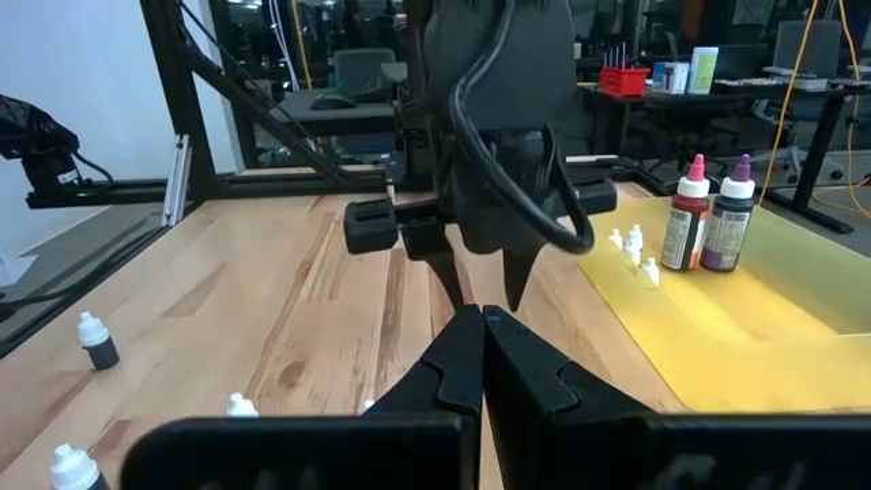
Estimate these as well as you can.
Input: For alignment with the yellow tray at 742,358, how should the TCP move sideways and vertically in the tool frame? Measure in centimeters. Return JSON. Use signs: + is left and down.
Output: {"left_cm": -17.4, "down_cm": 10.5}
Input: Do you need to move left to be aligned with the black-labelled bottle at 95,339? Return JSON.
Output: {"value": true}
Input: How far must I push the gripper forward so the fingertips line up with the black-labelled bottle at 95,339? Measure in centimeters. Return JSON.
Output: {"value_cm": 18.5}
Input: Give the up/down error between the gripper's forward axis and the black-labelled bottle at 95,339, measured in the wrist camera view. Measure in centimeters. Return JSON. Use signs: + is down.
Output: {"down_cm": 12.5}
Input: Does the TCP fall short of the yellow tray after 6 centimeters along its heading? Return JSON.
Output: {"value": true}
